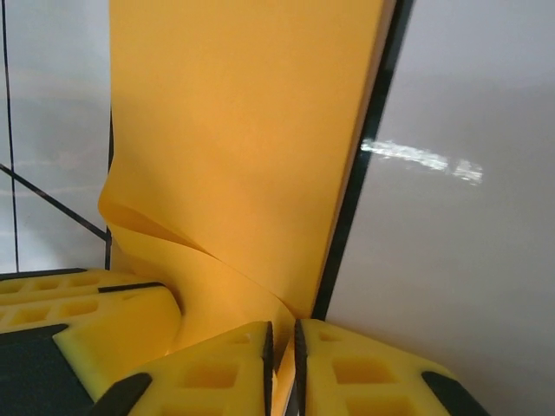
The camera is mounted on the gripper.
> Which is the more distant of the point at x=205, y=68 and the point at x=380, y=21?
point at x=205, y=68
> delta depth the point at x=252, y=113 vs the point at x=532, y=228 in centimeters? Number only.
2.9
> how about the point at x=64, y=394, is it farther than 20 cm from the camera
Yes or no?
No
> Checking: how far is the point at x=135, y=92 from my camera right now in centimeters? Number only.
11.8
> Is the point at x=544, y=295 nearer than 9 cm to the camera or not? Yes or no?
Yes
